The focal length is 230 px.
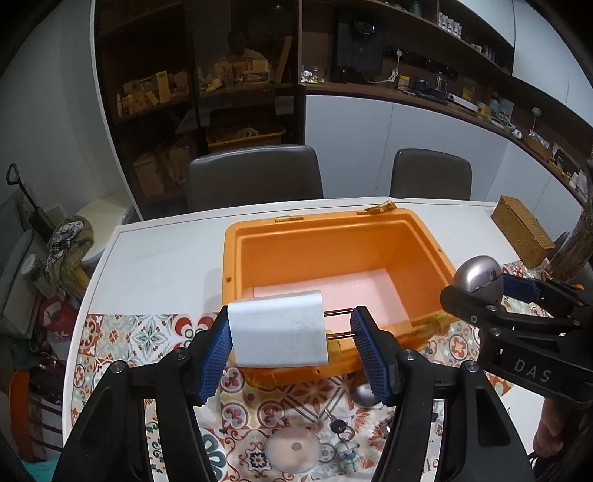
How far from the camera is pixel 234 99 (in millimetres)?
1139

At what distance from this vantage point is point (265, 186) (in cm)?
60.8

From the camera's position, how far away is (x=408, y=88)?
944mm

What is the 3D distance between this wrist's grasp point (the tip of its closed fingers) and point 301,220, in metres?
0.205

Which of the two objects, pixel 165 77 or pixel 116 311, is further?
pixel 165 77

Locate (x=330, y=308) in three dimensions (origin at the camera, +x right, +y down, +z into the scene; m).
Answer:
(0.061, 0.093, 0.369)

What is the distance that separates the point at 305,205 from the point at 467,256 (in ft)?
1.492

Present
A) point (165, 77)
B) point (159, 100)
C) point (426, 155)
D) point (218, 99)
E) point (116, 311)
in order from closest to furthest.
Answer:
point (116, 311) → point (426, 155) → point (165, 77) → point (159, 100) → point (218, 99)

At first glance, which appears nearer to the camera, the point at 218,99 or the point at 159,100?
the point at 159,100

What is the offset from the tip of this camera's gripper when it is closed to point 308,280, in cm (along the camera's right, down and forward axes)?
(2.6, 1.5, 27.3)

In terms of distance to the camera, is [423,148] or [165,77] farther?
[423,148]

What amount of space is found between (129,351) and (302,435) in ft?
1.064

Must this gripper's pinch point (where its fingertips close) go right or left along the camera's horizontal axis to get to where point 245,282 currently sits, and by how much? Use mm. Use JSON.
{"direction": "left", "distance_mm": 64}

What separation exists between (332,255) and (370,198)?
0.324 meters

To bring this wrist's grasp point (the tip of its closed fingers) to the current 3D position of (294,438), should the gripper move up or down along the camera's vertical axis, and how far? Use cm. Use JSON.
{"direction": "down", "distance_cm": 19.8}

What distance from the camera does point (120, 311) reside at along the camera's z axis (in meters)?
0.358

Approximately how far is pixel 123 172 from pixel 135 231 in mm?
558

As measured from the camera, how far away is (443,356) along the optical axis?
305 mm

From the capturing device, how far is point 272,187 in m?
0.612

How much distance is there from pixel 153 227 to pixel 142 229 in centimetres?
3.8

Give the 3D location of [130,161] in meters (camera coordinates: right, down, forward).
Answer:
(-0.796, -0.443, 0.838)

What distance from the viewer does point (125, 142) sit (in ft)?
2.492

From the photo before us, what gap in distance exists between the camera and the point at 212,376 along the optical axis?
73mm

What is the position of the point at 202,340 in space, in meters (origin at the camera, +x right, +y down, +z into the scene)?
(-0.037, 0.035, 0.082)

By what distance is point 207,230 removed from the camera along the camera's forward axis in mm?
518

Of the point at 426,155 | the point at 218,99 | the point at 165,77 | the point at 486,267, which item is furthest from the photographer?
the point at 218,99

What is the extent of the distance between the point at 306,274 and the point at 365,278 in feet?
0.371
